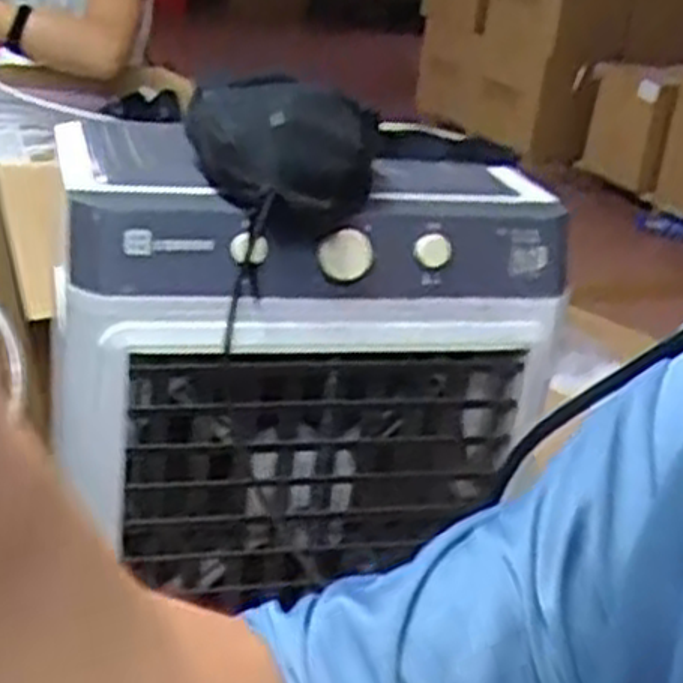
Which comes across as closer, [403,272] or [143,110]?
[403,272]

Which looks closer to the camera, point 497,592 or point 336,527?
point 497,592

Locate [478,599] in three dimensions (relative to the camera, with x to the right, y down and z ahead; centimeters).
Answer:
(3.9, 7.3, 31.4)

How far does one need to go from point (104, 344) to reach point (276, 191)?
172 mm

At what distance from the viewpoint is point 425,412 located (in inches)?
36.26

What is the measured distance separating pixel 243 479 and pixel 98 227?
0.798 ft

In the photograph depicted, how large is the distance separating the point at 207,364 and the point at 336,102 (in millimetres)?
227

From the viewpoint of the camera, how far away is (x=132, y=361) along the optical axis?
2.659 feet

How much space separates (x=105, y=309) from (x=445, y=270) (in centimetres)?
26.7

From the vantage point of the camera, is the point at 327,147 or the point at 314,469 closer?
the point at 327,147

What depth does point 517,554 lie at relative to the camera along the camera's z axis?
12.35 inches

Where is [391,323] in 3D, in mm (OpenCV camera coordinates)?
(39, -14, 866)

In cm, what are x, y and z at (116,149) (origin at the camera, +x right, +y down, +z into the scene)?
(-20.3, -17.4, 97.4)

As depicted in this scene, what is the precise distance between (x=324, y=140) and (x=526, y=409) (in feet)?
0.94

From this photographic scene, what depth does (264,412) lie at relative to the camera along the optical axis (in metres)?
0.87

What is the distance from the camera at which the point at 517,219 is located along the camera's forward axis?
0.88 m

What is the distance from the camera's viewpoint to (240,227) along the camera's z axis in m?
0.83

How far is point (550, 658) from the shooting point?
29.4 centimetres

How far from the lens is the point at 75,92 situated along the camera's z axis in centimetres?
156.5

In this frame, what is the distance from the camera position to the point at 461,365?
0.90 metres

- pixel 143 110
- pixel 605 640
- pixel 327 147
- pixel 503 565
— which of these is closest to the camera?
pixel 605 640

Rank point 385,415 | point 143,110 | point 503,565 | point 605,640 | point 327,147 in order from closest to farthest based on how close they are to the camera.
point 605,640 < point 503,565 < point 327,147 < point 385,415 < point 143,110

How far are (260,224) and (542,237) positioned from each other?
0.24 meters
